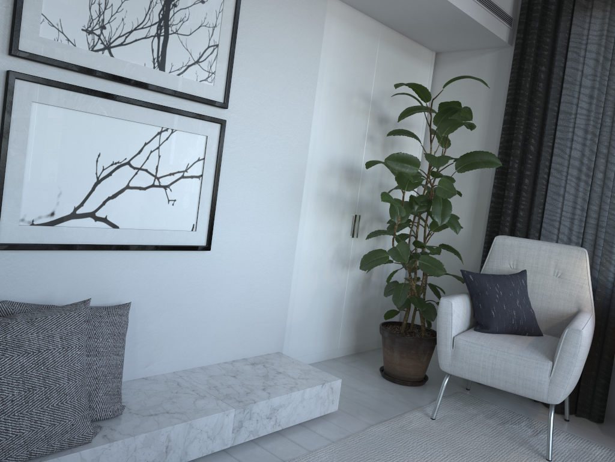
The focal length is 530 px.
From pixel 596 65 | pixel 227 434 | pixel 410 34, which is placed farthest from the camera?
pixel 410 34

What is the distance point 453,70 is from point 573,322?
1750 millimetres

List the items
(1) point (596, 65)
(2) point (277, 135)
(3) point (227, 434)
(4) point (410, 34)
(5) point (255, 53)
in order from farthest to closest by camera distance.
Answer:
(4) point (410, 34) > (1) point (596, 65) > (2) point (277, 135) > (5) point (255, 53) > (3) point (227, 434)

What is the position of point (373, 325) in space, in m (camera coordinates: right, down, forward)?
(0.40, 0.71, 3.24)

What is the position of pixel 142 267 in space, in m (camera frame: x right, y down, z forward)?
(-0.60, 0.21, 1.94)

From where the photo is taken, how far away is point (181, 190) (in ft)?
6.54

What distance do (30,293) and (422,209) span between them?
67.2 inches

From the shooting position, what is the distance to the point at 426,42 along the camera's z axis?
125 inches

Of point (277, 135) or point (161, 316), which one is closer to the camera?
point (161, 316)

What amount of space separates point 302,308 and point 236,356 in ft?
1.75

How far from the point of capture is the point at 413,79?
3.24 meters

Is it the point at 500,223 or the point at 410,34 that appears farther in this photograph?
the point at 410,34

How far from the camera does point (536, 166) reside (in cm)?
282

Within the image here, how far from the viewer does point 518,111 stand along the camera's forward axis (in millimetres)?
2852

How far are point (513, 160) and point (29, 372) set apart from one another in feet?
7.99

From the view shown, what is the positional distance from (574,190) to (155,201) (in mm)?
2016

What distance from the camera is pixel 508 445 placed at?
2.16m

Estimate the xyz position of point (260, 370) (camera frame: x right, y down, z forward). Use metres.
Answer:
(-0.19, 0.67, 2.22)

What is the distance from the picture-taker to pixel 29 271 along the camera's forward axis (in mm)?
1651

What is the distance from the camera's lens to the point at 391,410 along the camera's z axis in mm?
2374

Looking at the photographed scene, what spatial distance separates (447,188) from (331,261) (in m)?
0.77

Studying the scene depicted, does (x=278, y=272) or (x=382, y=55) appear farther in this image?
(x=382, y=55)

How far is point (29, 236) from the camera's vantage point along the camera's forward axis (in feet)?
5.32
